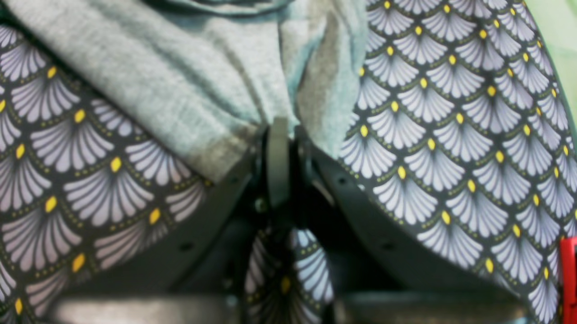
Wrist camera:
Is the point at 148,115 more than 50mm from where the picture was taken?
A: No
B: Yes
B: Yes
does the point at 568,62 sit closer to the lens than the point at 451,208 does
A: Yes
B: No
B: No
Which is further off, the point at 343,98 or the point at 410,69?
A: the point at 410,69
B: the point at 343,98
A: the point at 410,69
Estimate the distance between the camera and the point at 542,226.
A: 86mm
B: 227mm
C: 368mm
D: 140mm
D: 140mm
If I drew a straight line from the point at 148,115 to the point at 542,226, how long would it be?
A: 427mm
B: 219mm
B: 219mm
Where along the depth axis is the point at 385,148, counting from the camera?
A: 284mm
B: 34mm
C: 69mm
D: 140mm
D: 140mm
Not the pixel distance, the real one: how far is the point at 385,148 from the point at 568,62?
A: 92mm
B: 161mm
B: 161mm
what is distance between the point at 410,69 and the point at 343,98
A: 62mm
B: 40mm
A: 62mm
